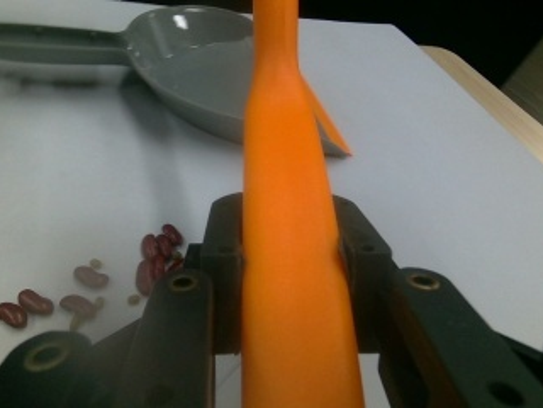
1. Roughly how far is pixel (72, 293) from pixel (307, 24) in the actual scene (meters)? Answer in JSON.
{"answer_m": 0.391}
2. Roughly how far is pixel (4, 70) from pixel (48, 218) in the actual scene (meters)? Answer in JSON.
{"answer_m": 0.150}
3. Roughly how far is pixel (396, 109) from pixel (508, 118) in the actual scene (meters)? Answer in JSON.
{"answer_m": 0.158}
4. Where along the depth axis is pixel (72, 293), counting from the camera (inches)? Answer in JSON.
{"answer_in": 6.2}
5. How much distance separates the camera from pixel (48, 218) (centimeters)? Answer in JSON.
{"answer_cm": 18.0}
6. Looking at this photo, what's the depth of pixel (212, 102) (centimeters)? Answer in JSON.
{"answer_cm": 27.8}
